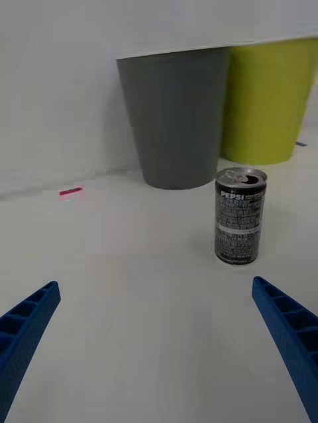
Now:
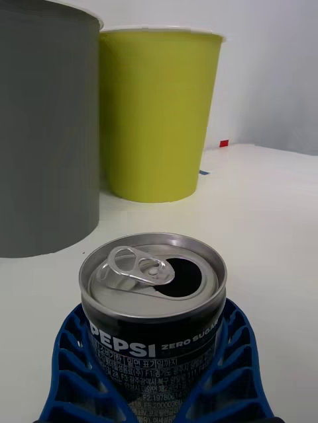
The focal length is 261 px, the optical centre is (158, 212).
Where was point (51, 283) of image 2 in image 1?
[192, 202]
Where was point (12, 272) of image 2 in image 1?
[170, 196]
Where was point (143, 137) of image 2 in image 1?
[251, 117]
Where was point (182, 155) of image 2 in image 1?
[280, 129]
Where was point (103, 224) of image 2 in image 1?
hidden
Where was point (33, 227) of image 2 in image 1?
[182, 172]
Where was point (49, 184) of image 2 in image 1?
[193, 147]
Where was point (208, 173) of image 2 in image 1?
[305, 145]
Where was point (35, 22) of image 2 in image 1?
[199, 61]
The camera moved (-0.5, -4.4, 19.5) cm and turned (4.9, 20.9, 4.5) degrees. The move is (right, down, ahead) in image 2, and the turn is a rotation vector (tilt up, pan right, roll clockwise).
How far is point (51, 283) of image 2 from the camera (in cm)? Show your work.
Match in image 1: (192, 202)
Lens distortion: small
With the camera's turn undone = (192, 202) rotated by (-4.9, -20.9, -4.5) degrees = (95, 226)
Disparity in y = 226 − 283 = -57 px
Pixels from centre = 226 − 212 = 14 px
Depth = (focal length × move down − pixels from centre × move ahead) / disparity = (261 × (-4.4) − 14 × 19.5) / (-57) = (-1148.4 − 273) / (-57) = -1421.4 / (-57) = 24.9 cm
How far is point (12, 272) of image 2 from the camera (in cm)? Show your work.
Match in image 1: (170, 196)
Lens distortion: small
With the camera's turn undone = (170, 196) rotated by (-4.9, -20.9, -4.5) degrees = (71, 221)
Disparity in x = 71 − 12 = 59 px
Pixels from centre = 71 − 158 = -87 px
Depth = (focal length × move right − pixels from centre × move ahead) / disparity = (261 × (-0.5) − (-87) × 19.5) / 59 = (-130.5 − (-1696.5)) / 59 = 1566 / 59 = 26.5 cm
